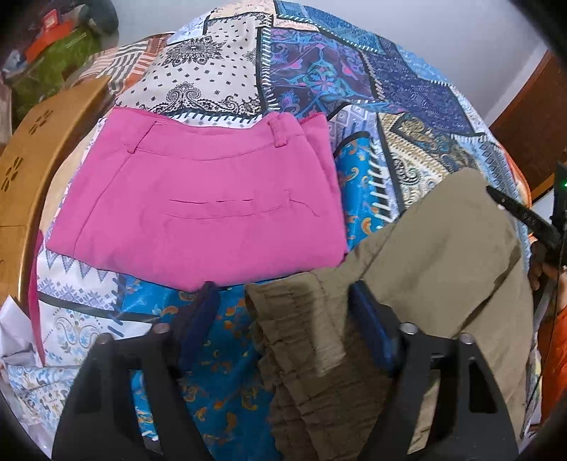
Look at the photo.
[request] How far from the camera would you say the spot at column 152, row 226 is, in millimetres? Leave out the unit.
[reply] 143
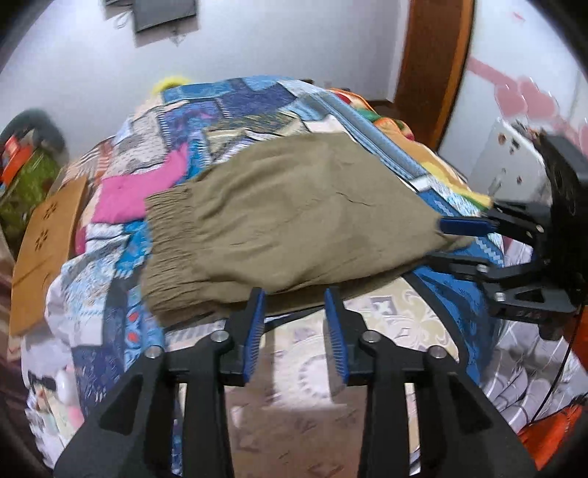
[request] How far from the camera would you say the spot at column 436, row 356 is, in millimetres? Leave out the unit.
[reply] 61
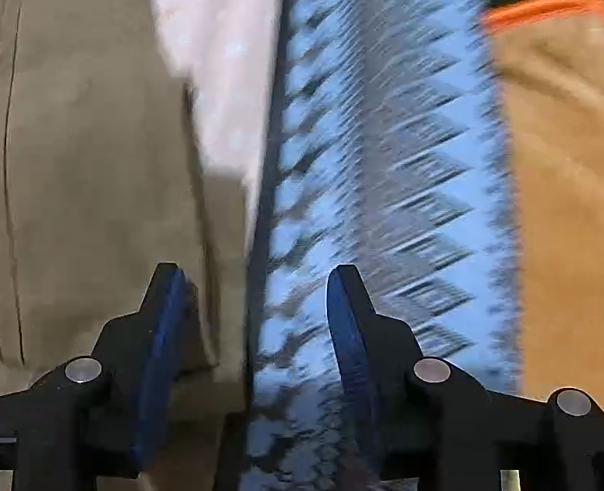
[request] How far from the camera would you say the spot at column 249, row 374 is, in millimetres? Leave out the unit.
[reply] 145
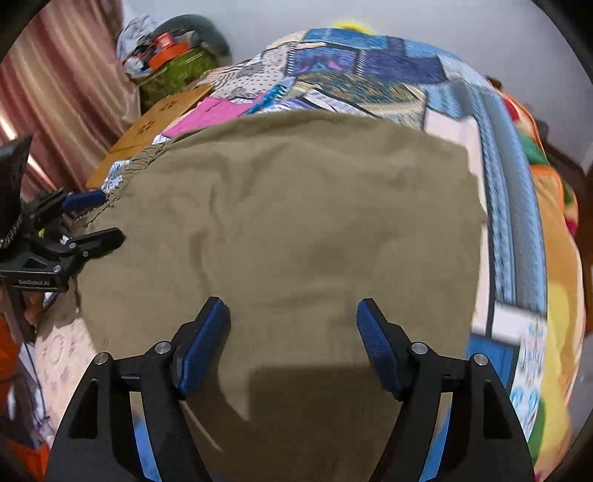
[request] How far from the camera would you say the spot at column 287, row 49 is, in millimetres? Leave out the unit.
[reply] 484
